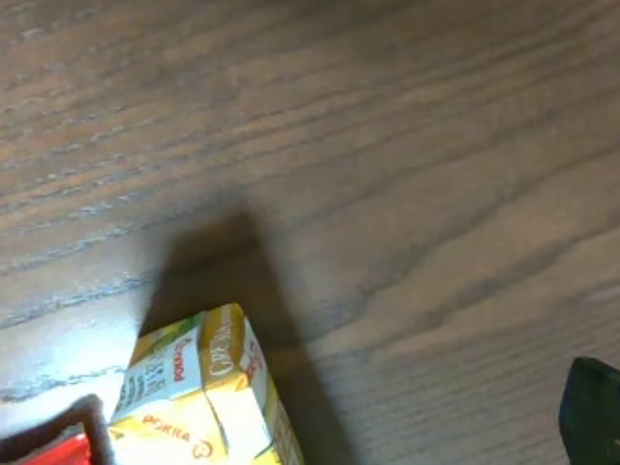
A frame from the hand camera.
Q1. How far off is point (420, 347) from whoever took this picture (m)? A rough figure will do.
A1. It's about 0.22 m away.

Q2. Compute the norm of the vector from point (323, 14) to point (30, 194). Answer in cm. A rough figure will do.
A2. It comes to 11 cm.

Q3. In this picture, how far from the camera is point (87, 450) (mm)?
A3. The depth is 192 mm.

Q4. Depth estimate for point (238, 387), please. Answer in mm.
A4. About 152 mm.

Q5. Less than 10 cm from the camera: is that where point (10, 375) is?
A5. No.

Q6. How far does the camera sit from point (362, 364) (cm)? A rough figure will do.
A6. Estimated at 21 cm.

